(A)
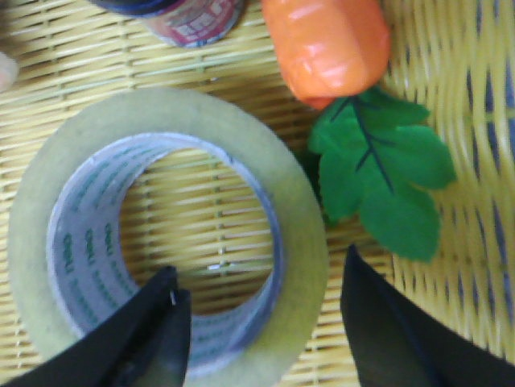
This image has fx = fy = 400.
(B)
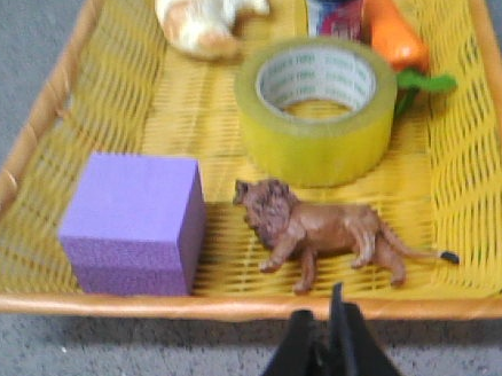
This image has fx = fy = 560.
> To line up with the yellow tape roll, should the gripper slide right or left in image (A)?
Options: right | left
left
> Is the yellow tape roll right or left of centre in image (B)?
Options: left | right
right
